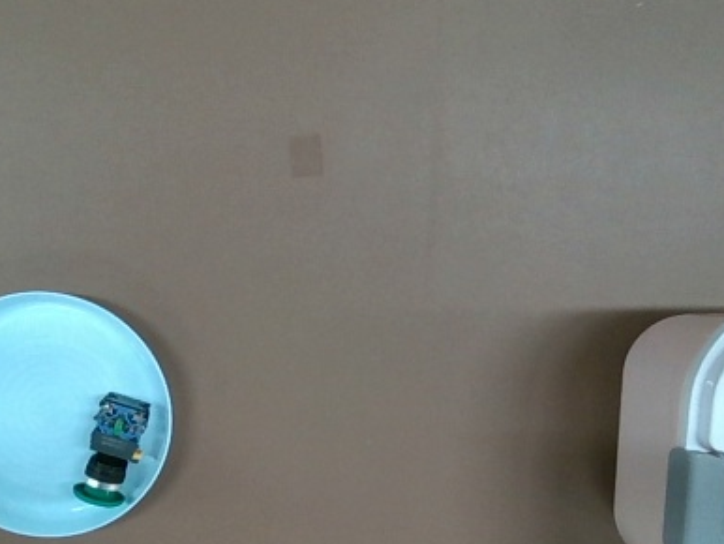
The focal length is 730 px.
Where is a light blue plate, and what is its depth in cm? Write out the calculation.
Pixel: (17, 376)
Edge pixels: (44, 293), (44, 535)
Size in the image = 535 − 293 = 242 px
True size ≈ 18.1 cm
Distance = focal length × true size / size in the image = 730 × 18.1 / 242 = 54.6 cm
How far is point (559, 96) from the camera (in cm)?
52.5
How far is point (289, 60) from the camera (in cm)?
51.4
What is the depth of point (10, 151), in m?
0.516
